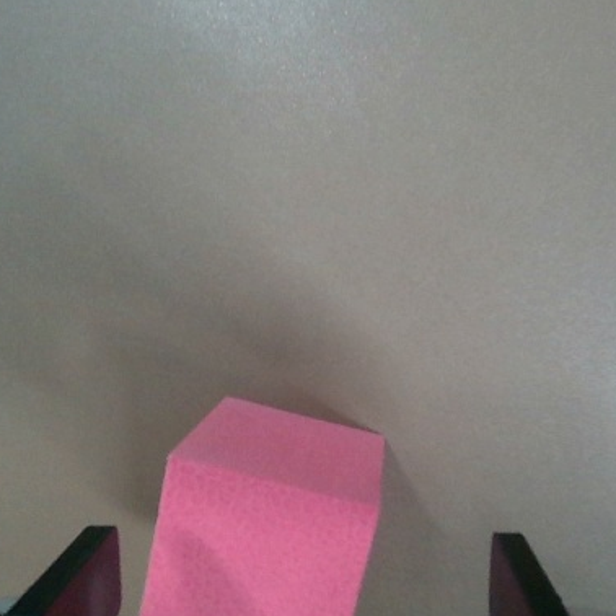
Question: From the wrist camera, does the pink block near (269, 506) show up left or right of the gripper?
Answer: Left.

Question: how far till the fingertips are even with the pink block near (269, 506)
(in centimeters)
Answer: Approx. 0.8cm.

